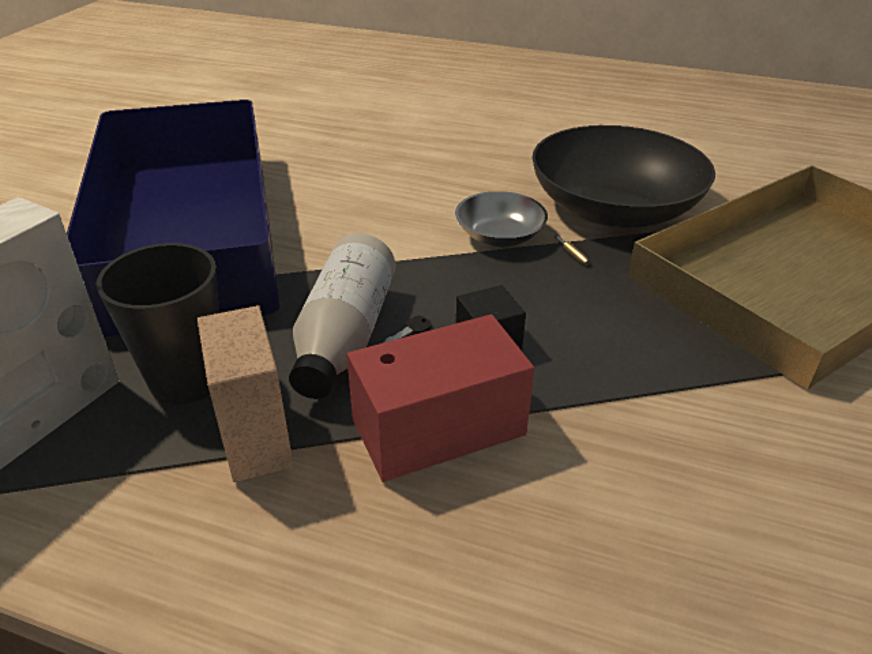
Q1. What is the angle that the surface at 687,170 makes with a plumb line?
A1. 34°

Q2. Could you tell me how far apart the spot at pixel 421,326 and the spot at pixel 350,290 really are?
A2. 0.074 m

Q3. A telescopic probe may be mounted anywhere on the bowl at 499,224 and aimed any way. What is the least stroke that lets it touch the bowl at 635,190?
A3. 0.012 m

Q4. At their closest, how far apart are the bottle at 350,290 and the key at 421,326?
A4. 0.013 m

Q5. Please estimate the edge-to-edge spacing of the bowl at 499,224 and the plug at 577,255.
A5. 0.016 m

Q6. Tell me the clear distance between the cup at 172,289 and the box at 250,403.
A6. 0.011 m

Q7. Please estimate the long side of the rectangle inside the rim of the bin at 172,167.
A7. 0.292 m

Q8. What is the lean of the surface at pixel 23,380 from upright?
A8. 0°

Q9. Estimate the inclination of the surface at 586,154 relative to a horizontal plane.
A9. 48°

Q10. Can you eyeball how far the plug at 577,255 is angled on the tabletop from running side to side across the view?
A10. 63°

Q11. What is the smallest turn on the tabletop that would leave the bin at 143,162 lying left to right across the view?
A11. 76°

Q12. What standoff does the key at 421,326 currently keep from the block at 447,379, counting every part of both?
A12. 0.063 m

